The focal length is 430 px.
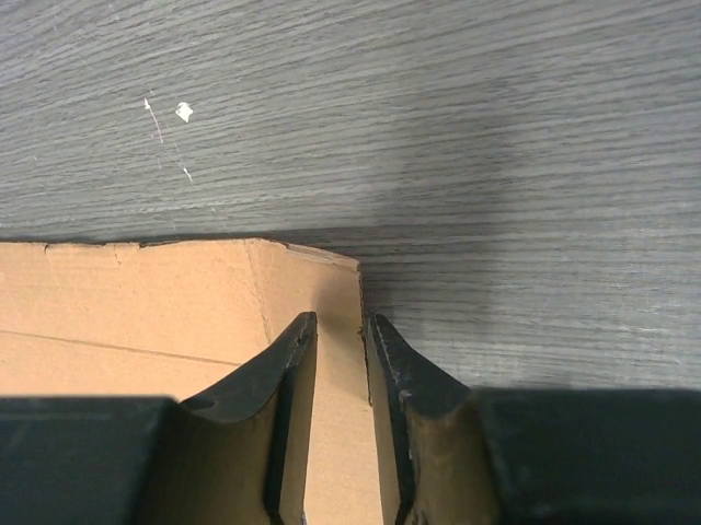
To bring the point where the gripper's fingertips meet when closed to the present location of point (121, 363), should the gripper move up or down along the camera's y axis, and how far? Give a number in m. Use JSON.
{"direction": "down", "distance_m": 0.034}

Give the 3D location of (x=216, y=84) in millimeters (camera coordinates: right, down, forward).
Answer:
(-48, -68, 159)

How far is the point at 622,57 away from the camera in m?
0.110

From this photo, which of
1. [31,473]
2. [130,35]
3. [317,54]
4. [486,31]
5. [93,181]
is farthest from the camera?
[93,181]

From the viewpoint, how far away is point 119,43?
17.0cm

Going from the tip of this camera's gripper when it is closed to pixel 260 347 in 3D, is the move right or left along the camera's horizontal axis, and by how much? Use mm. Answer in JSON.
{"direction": "left", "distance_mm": 35}

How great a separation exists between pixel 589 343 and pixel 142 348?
0.200 meters

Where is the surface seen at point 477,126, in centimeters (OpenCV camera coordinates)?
(4.0, -4.2, 12.9)

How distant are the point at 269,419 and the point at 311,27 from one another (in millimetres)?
124

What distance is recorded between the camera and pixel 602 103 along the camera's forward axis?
115mm

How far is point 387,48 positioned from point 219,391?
0.110 m

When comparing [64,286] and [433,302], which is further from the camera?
[64,286]

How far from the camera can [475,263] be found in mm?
141

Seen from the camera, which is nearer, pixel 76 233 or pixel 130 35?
pixel 130 35

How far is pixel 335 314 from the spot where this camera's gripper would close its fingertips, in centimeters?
1.6

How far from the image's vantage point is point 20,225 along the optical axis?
232 mm

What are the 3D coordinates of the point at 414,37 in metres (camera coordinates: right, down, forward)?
(0.021, -0.069, 0.128)

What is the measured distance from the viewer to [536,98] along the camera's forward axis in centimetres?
12.0

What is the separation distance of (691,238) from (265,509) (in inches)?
4.97

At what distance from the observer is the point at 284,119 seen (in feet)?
0.501

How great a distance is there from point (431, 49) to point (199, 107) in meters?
0.090

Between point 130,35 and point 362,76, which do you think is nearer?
point 362,76

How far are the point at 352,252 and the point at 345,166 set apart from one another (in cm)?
3.1

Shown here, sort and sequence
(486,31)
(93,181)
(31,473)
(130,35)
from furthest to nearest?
(93,181) → (130,35) → (486,31) → (31,473)

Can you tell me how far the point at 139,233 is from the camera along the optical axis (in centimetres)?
19.8

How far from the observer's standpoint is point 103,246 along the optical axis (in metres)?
0.209

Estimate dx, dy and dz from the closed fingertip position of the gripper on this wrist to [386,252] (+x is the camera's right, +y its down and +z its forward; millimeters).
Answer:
(17, -23, 3)
